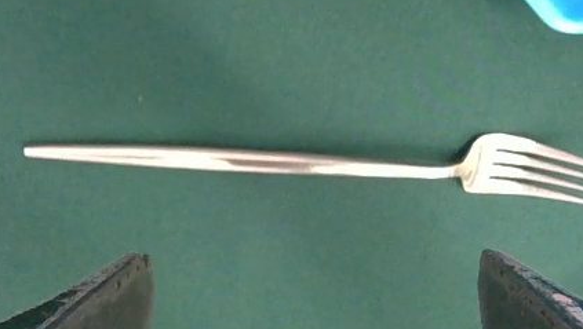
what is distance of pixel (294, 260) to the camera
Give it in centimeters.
The camera is 25.6 cm from pixel (294, 260).
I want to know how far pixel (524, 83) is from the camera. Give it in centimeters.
23.5 cm from the camera.
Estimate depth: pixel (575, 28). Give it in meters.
0.203 m.
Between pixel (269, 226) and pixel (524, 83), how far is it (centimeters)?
Estimated: 11.8 cm.
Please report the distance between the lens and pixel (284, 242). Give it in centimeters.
That's 25.1 cm.
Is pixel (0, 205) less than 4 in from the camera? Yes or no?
No.
